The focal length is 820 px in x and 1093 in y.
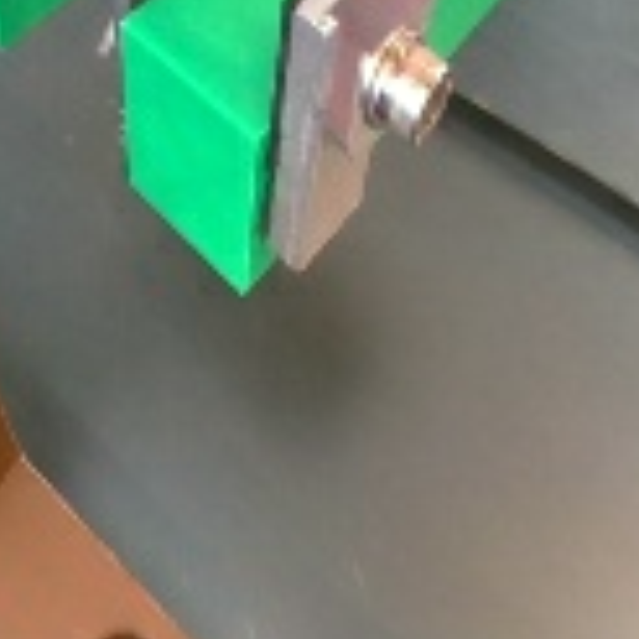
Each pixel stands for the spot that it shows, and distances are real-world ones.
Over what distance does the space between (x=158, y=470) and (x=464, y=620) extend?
0.083 meters

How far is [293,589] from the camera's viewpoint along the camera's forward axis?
0.687 ft

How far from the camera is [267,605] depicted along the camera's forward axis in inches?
8.15

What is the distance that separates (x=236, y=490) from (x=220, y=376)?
2.6cm

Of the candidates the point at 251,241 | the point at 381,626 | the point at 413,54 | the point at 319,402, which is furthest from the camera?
the point at 319,402

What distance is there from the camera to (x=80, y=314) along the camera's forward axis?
0.232m

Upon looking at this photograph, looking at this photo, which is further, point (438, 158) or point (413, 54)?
point (438, 158)

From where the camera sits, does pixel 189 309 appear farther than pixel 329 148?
Yes

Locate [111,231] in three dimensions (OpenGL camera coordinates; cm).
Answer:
(-6.4, 2.0, -24.4)

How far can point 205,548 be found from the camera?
211 mm

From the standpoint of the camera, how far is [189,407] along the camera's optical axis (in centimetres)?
22.5

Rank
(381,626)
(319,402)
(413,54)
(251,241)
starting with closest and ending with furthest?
1. (413,54)
2. (251,241)
3. (381,626)
4. (319,402)

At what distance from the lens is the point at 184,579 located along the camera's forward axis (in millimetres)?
207

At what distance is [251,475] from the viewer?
0.219 meters

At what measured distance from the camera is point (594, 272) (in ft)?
0.838

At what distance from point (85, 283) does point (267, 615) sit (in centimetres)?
9.0

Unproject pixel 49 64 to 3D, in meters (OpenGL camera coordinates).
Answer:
(-0.092, 0.065, -0.266)

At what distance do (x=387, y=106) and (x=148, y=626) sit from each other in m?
0.100

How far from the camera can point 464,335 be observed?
0.243 m

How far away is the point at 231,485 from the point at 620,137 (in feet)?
0.454

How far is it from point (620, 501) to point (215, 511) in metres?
0.106

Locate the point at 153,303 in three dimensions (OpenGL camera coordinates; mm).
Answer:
(-49, 3, -236)

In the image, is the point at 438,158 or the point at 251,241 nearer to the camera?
the point at 251,241
